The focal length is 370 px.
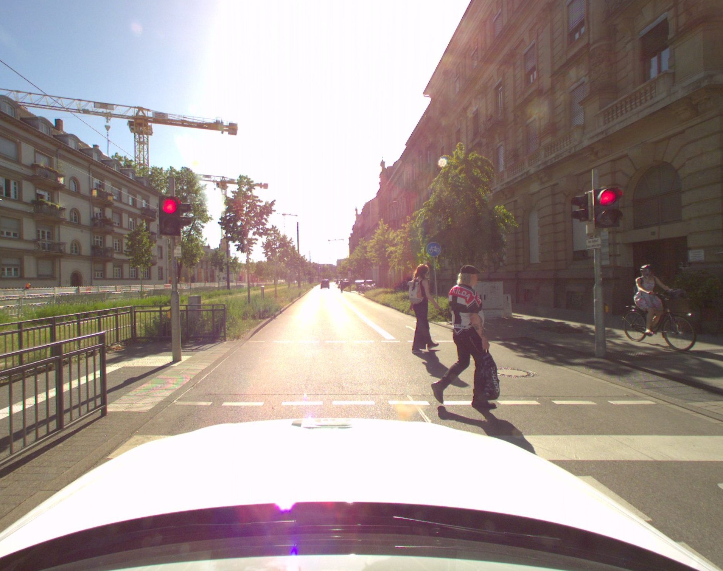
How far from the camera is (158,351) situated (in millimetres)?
7691

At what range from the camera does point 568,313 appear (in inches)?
598

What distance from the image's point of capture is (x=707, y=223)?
1109 cm

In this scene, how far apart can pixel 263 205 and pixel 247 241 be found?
1.75m

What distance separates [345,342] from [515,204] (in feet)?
50.7

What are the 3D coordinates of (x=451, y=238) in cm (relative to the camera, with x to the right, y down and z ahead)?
(352, -191, 1550)

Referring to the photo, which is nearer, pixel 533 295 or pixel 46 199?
pixel 533 295

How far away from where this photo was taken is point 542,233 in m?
18.6

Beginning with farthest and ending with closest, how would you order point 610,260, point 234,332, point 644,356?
point 610,260 > point 234,332 > point 644,356

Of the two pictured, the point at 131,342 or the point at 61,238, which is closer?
the point at 131,342

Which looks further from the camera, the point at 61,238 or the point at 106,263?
the point at 106,263

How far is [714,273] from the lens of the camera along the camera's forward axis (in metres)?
10.8

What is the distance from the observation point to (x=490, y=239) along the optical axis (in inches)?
681

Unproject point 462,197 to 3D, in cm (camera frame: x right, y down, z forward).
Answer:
(408, -361, 1589)

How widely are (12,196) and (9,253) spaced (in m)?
4.92

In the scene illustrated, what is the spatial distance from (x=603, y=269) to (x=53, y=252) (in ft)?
129

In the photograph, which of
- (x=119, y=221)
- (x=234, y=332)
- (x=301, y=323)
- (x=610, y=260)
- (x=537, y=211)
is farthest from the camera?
(x=119, y=221)

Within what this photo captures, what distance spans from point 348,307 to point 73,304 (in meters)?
14.1

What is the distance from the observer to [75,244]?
33.9 metres

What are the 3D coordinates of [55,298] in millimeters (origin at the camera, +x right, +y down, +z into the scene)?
(-16050, 711, 17338)

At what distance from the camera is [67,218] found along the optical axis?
107ft

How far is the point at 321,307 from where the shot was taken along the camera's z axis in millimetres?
21699

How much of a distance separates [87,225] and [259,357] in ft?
131
